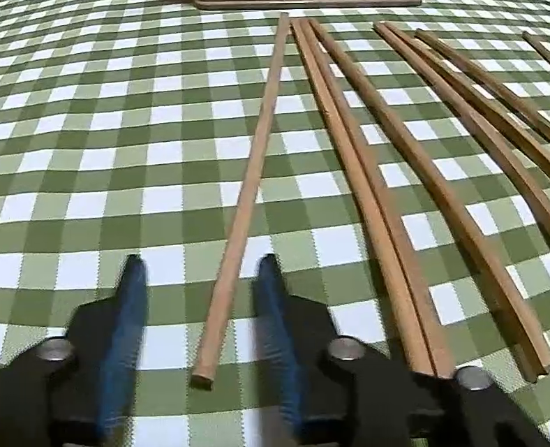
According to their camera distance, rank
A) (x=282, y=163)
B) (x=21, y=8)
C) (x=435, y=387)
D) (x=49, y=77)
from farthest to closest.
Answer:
(x=21, y=8), (x=49, y=77), (x=282, y=163), (x=435, y=387)

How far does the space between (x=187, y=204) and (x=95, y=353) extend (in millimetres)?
79

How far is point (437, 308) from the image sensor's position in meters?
0.13

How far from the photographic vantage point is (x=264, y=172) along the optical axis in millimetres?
165

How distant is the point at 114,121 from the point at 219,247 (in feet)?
0.29

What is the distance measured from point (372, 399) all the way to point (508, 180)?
133 mm

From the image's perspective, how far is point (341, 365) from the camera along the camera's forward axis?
3.21 inches

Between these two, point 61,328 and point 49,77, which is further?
point 49,77

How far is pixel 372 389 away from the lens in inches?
2.97

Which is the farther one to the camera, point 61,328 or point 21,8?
point 21,8

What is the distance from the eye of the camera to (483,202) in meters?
0.16

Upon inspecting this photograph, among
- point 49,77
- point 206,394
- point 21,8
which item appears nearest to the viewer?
point 206,394

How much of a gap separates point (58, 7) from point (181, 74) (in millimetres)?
180

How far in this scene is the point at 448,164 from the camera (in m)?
0.17

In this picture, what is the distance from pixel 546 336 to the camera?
120 millimetres

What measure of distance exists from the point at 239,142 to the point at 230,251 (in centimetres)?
5.9

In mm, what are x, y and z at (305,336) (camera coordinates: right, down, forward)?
(7, 25, 92)

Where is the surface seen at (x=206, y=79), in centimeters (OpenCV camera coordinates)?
(-3.4, -7.4, 21.0)

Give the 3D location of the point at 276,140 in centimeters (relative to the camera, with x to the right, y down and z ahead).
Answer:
(0.1, -3.5, 17.9)

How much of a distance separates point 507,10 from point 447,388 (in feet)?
1.22

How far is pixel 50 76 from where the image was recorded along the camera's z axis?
0.21m

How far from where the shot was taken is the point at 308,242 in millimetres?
143

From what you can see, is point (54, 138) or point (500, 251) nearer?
point (500, 251)
